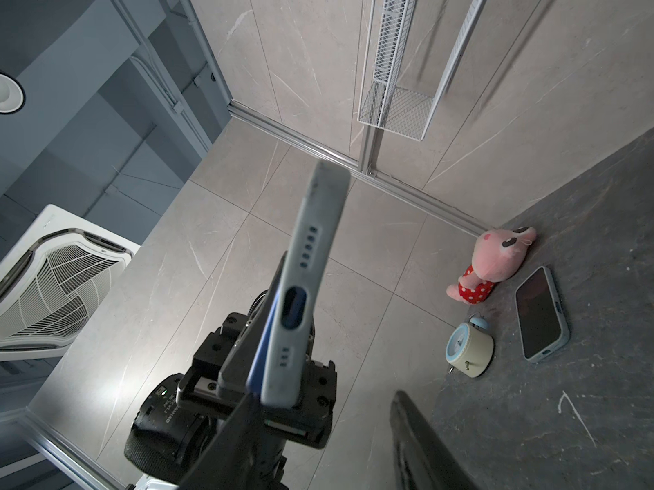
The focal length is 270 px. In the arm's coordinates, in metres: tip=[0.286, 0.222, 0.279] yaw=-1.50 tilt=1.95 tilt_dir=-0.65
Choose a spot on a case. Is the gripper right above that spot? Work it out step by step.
Case: at (309, 272)
Spot straight below the gripper: below the image
Offset right in the image ≈ 0.028 m
Offset up in the image ≈ -0.036 m (as if seen from straight overhead; perspective puts the point's pixel above the landing spot)
Image right, in the arm's axes = (cos(yaw), sin(yaw)) = (cos(-1.50), sin(-1.50)) = (0.071, -0.997)
Image up, in the arm's axes = (-sin(yaw), cos(yaw)) = (0.997, 0.071)
Move = offset right × image right + offset up × image up = 0.028 × (0.071, -0.997) + (-0.036) × (0.997, 0.071) = (-0.034, -0.030) m
New position = tip + move = (0.286, 0.222) + (-0.034, -0.030) = (0.252, 0.192) m
Length of the move = √((-0.034)² + (-0.030)²) = 0.045 m
Lined up (within 0.02 m)? 0.045 ≥ 0.02, so no
